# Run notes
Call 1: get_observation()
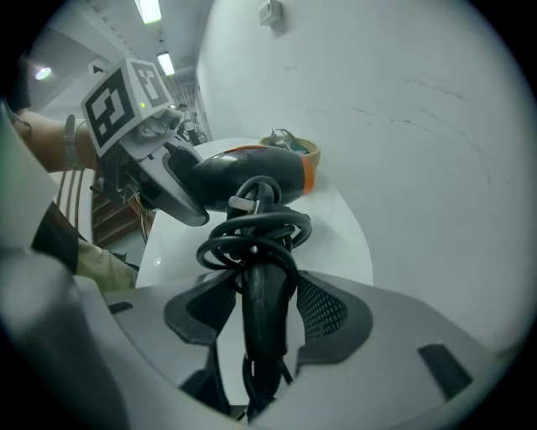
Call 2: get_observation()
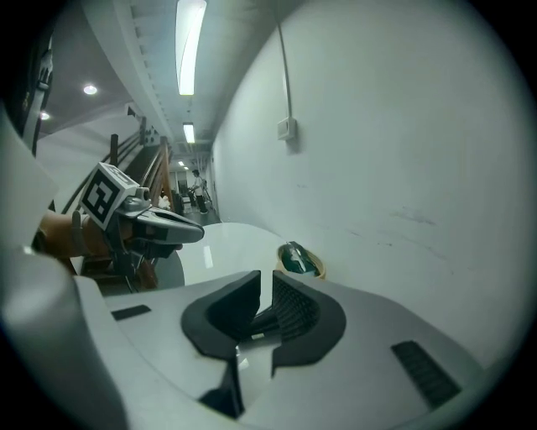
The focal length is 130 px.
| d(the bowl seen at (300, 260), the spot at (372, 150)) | 40.6 cm. |
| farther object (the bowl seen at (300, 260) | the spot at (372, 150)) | The bowl seen at (300, 260). |
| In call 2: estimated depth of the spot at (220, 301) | 6.2 cm. |
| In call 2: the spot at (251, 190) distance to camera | 115.3 cm. |
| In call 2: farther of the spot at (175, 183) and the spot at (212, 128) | The spot at (175, 183). |
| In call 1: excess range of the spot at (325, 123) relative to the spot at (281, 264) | 22.7 cm. |
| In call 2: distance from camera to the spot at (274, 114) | 64.0 cm. |
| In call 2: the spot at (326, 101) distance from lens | 34.9 cm. |
